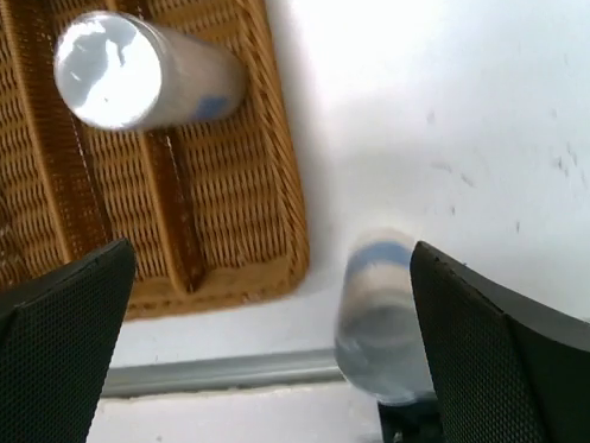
1. closest to cam between the grey-lidded jar at <128, 74> and the wicker tray? Use a full sentence.
Between the grey-lidded jar at <128, 74> and the wicker tray, the lens is nearest to the grey-lidded jar.
2. What's the grasp width for the grey-lidded jar at <128, 74>? Use a full sentence.
The true width of the grey-lidded jar at <128, 74> is 5.8 cm.
